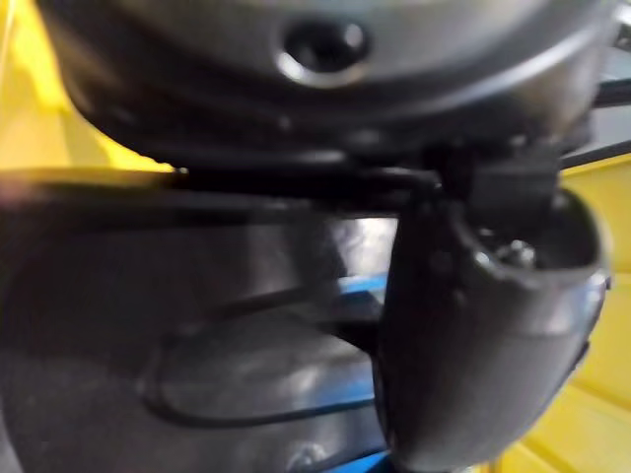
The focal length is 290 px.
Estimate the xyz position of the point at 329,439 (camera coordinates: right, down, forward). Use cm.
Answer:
(0.0, 7.3, 11.6)

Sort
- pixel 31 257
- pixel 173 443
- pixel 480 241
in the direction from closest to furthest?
1. pixel 480 241
2. pixel 31 257
3. pixel 173 443

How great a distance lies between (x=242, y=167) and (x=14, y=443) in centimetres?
10.5

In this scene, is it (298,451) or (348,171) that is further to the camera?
(298,451)

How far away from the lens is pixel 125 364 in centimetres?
8.7

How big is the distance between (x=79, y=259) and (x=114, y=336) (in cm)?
2.4

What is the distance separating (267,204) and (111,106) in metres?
0.038

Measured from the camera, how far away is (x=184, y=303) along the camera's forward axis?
3.38 inches

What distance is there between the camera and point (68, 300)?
0.078 meters

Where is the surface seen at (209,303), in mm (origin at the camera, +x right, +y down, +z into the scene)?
(-36, 15, 88)

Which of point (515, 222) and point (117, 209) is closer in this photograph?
point (515, 222)

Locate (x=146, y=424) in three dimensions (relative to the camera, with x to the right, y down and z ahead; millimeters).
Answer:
(-57, 54, 92)

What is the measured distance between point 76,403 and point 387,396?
3.49 inches

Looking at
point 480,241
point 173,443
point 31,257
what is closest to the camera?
point 480,241

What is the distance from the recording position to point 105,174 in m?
0.074

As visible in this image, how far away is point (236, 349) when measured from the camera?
9.6 centimetres

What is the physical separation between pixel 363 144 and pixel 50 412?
0.366 ft

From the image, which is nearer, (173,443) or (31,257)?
(31,257)

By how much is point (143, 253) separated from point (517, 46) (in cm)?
9.0

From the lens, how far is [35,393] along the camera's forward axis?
0.081m

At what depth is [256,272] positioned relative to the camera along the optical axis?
3.51 inches

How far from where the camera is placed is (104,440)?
8.9cm

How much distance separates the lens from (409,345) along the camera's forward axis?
0.062 metres
